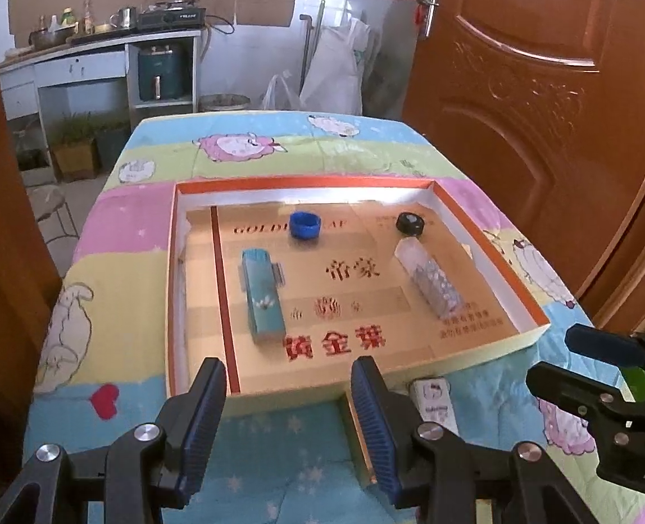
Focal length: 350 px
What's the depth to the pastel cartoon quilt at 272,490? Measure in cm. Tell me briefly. Around 16.1 cm.
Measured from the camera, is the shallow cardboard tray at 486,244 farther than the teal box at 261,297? Yes.
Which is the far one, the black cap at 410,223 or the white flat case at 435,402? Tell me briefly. That would be the black cap.
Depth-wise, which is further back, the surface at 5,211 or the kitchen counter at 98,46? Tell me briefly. I think the kitchen counter at 98,46.
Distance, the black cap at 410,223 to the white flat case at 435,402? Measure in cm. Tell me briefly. They're about 19.6 cm apart.
